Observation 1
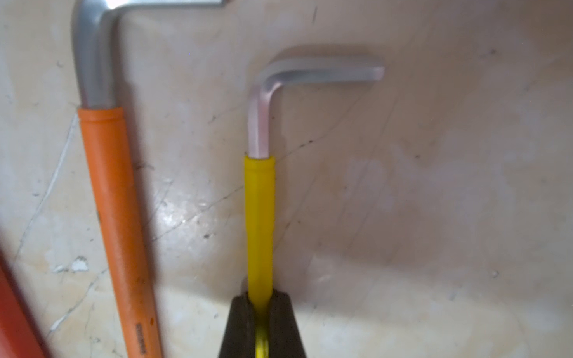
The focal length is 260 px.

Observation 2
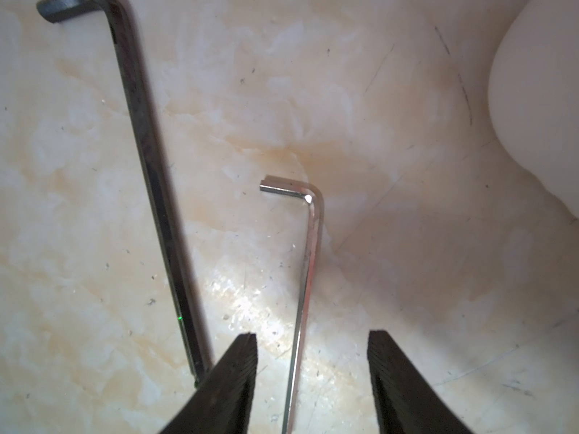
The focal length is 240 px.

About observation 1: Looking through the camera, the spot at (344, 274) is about 0.097 m away.
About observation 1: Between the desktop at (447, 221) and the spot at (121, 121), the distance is 0.104 m.
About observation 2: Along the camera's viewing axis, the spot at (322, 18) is 0.117 m out.
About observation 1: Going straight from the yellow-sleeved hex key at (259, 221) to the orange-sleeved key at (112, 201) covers 0.044 m.
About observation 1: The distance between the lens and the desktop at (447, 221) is 0.092 m.
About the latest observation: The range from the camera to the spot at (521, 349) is 0.112 m.
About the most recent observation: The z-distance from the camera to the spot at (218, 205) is 0.131 m.
